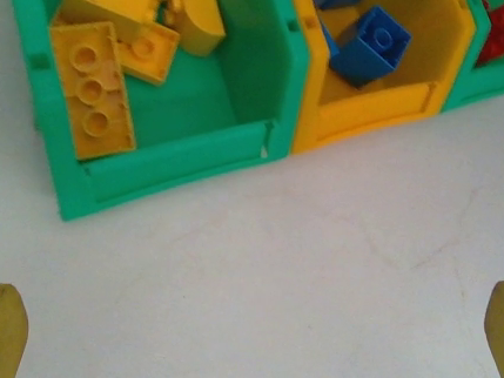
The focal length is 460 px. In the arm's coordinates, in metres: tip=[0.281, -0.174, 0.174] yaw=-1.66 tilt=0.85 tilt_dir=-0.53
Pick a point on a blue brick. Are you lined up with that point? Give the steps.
Blue brick: at (373, 45)
Where the gripper would land if it went straight down: (117, 289)
Gap right in the image ≈ 0.136 m
Gap up in the image ≈ 0.142 m
Image right, in the arm's axes = (cos(yaw), sin(yaw)) = (cos(-1.66), sin(-1.66)) = (-0.089, -0.996)
Image up, in the arm's axes = (-sin(yaw), cos(yaw)) = (0.996, -0.089)
Move = gap right × image right + gap up × image up = 0.136 × (-0.089, -0.996) + 0.142 × (0.996, -0.089) = (0.129, -0.148) m
Goal = tip + move = (0.281, -0.174) + (0.129, -0.148) = (0.410, -0.322) m
Distance to move = √(0.129² + (-0.148)²) = 0.196 m
Lined up (within 0.02 m)? 0.196 ≥ 0.02, so no
